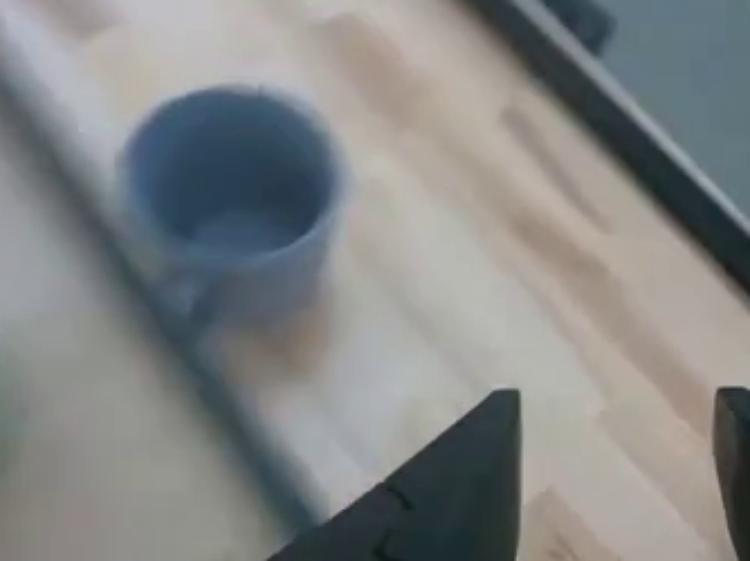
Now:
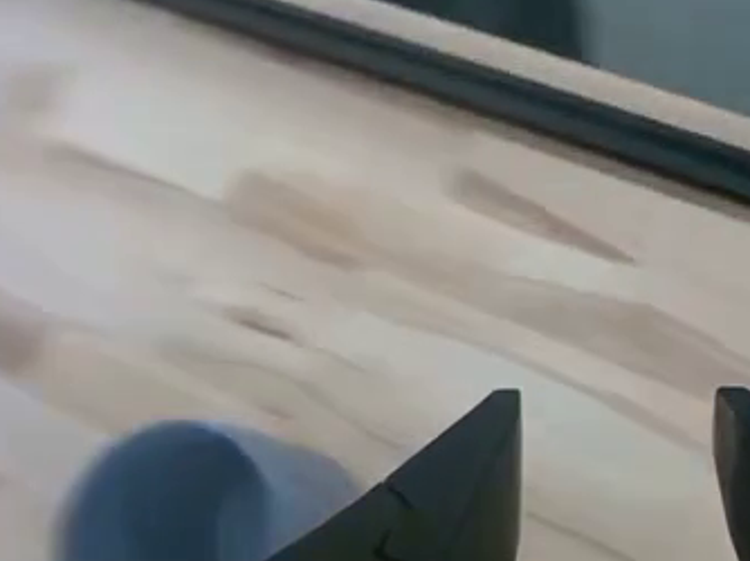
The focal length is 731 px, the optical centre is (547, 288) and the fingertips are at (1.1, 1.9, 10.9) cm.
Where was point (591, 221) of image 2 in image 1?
[588, 188]
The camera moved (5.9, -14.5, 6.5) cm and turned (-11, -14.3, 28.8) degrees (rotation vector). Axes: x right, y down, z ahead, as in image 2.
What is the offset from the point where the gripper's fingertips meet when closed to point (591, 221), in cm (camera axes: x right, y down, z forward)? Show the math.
Match in image 1: (588, 188)
Lens distortion: small
Corrected for the turn = (588, 188) rotated by (11, 14.3, -28.8) degrees = (680, -18)
Disparity in y = -18 - 221 = -239 px
Pixels from centre = -18 - 288 = -306 px
Depth = (focal length · move down - pixels from centre · move ahead) / disparity = (731 · (-14.5) - (-306) · 6.5) / (-239) = (-10599.5 - (-1989)) / (-239) = -8610.5 / (-239) = 36.0 cm
Right of the camera = (x - centre x) · depth / focal length = (591 - 547) · 36.0 / 731 = 2.2 cm
Down from the camera = (y - centre y) · depth / focal length = (221 - 288) · 36.0 / 731 = -3.3 cm
Offset = (right, down, depth) - fingertips = (2.2, -3.3, 36.0) - (1.1, 1.9, 10.9) = (1.1, -5.2, 25.1) cm
Is that point where the fingertips would close? no
